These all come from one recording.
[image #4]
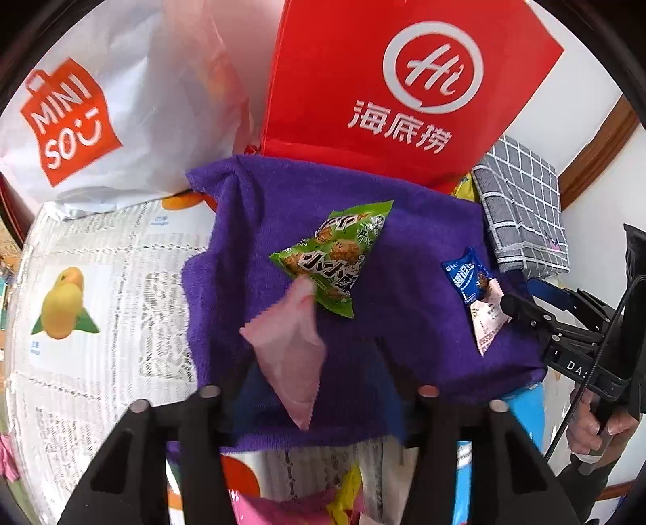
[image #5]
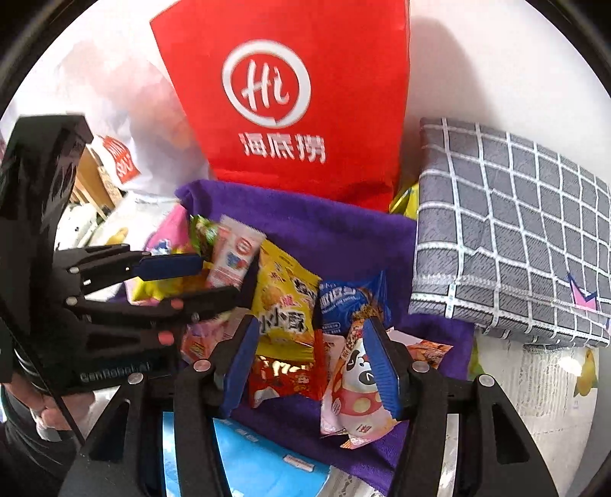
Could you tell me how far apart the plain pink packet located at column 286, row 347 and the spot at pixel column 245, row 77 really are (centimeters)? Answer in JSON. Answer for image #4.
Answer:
{"result_cm": 27}
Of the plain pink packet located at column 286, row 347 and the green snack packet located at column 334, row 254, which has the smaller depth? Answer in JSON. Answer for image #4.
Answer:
{"result": "plain pink packet"}
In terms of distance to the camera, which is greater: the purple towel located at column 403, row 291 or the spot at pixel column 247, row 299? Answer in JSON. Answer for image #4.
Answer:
{"result": "purple towel located at column 403, row 291"}
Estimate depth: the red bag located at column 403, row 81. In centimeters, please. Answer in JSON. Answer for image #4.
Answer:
{"result_cm": 13}
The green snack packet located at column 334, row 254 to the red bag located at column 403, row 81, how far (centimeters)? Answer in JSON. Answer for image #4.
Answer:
{"result_cm": 14}
